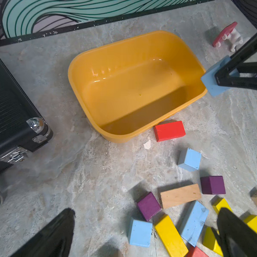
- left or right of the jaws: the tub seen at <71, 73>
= left
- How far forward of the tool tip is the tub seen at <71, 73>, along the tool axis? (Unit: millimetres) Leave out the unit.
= 187
